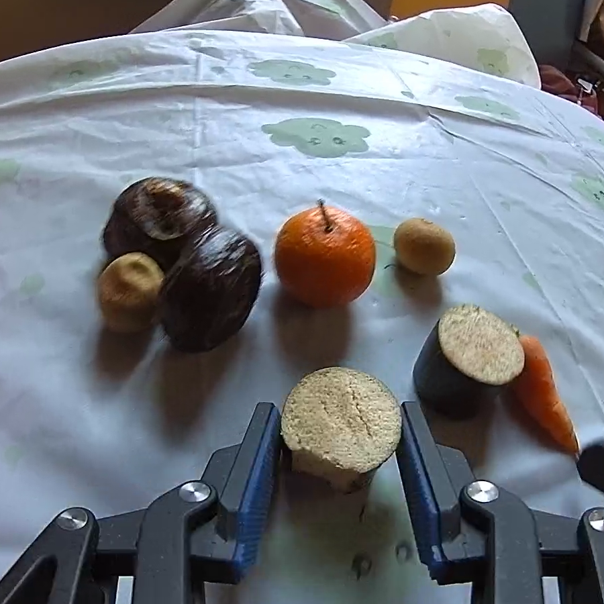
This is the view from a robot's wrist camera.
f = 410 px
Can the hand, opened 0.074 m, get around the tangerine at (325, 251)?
Yes.

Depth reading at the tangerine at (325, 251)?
0.141 m.

